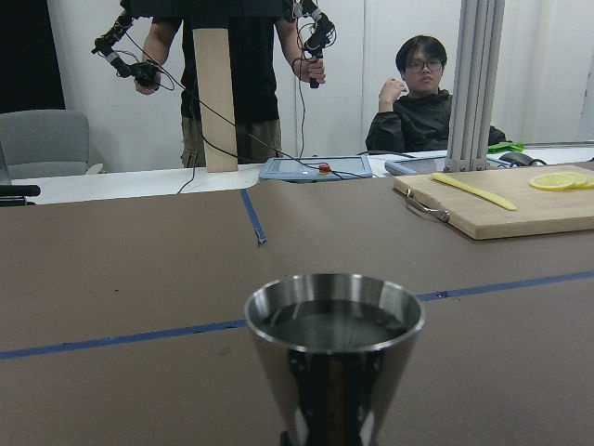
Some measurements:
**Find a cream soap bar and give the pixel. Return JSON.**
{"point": null}

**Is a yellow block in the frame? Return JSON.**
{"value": false}

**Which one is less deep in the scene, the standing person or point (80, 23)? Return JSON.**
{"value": "standing person"}

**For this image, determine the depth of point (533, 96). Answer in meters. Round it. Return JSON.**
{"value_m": 2.5}

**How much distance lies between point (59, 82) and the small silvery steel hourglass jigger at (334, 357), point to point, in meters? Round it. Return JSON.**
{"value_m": 2.5}

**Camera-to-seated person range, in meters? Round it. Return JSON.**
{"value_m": 1.8}

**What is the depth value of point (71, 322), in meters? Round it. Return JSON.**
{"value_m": 0.3}

